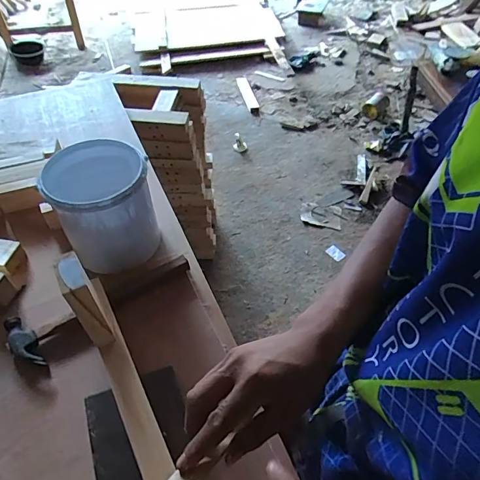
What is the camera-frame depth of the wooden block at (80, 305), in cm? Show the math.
Edges: (61, 256), (102, 346)
Real span across the view ≈ 13.2 cm
Span in the image = √((102 − 61)² + (346 − 256)²) = 99 px
Focal length ≈ 400 px
Depth = focal length × real span ÷ span in the image = 400 × 13.2 ÷ 99 = 53.3 cm
